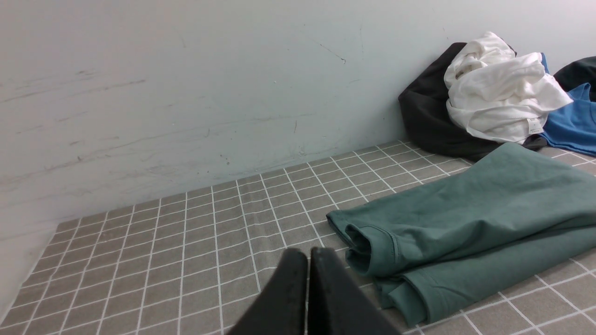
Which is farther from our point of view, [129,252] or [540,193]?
[129,252]

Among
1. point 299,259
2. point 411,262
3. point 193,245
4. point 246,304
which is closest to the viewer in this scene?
point 299,259

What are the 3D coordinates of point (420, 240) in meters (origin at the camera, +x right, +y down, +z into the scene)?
(0.130, 0.074, 0.456)

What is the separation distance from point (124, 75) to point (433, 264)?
549 mm

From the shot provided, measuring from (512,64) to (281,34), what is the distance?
0.383 m

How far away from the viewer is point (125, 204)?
79.1 cm

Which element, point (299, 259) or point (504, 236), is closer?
point (299, 259)

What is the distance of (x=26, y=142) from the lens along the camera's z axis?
2.284 feet

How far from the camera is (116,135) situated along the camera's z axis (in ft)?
2.385

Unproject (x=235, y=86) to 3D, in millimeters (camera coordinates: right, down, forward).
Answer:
(-114, -151, 737)

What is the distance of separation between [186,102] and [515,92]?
554 mm

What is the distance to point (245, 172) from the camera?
2.684 ft

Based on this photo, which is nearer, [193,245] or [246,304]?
[246,304]

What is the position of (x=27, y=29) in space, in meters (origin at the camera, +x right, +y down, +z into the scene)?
(-0.401, -0.211, 0.620)

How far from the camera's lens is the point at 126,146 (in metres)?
0.741

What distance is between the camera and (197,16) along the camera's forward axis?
0.667 metres

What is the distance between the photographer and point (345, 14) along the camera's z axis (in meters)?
0.725

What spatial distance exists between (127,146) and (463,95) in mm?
587

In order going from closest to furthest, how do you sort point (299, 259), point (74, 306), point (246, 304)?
point (299, 259)
point (246, 304)
point (74, 306)

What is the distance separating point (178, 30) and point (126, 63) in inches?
3.90

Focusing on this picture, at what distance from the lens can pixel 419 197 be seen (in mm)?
594

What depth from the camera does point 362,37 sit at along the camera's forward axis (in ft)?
2.465

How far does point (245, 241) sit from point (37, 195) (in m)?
0.408
